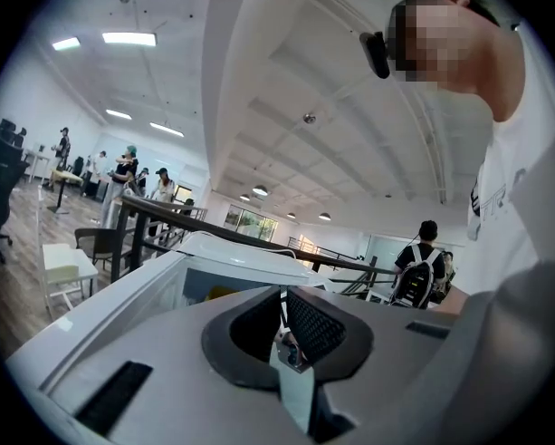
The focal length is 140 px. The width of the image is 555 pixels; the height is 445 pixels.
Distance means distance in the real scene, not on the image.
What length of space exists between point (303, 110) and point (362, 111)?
4.149 feet

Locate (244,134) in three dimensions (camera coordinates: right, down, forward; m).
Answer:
(-1.119, -2.949, 4.055)

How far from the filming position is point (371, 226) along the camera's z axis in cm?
488.5

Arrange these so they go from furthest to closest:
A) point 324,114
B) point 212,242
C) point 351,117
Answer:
point 324,114, point 351,117, point 212,242

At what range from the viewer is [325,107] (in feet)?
7.225

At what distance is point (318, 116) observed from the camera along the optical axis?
252.2 centimetres

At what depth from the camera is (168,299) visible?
204mm

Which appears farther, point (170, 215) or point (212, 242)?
point (170, 215)

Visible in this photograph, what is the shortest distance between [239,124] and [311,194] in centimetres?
466.7

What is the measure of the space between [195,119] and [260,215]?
4.899 m

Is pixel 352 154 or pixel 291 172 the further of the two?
pixel 291 172

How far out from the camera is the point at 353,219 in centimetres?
559.1

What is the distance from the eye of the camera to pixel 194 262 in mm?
278

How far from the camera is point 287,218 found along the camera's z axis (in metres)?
7.190

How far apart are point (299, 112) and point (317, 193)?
4470 millimetres

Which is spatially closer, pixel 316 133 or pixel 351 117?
pixel 351 117

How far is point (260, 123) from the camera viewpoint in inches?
131.49

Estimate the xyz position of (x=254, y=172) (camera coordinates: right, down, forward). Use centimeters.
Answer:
(-110.1, -239.8, 630.2)

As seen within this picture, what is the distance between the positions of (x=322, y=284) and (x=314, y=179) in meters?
5.478

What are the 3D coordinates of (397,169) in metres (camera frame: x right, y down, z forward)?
(3.345, -1.464, 2.908)

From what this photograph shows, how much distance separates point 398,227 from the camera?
3.967 m

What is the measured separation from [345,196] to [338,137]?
3701 mm

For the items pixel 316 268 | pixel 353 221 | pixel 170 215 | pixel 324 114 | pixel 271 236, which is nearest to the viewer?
pixel 170 215
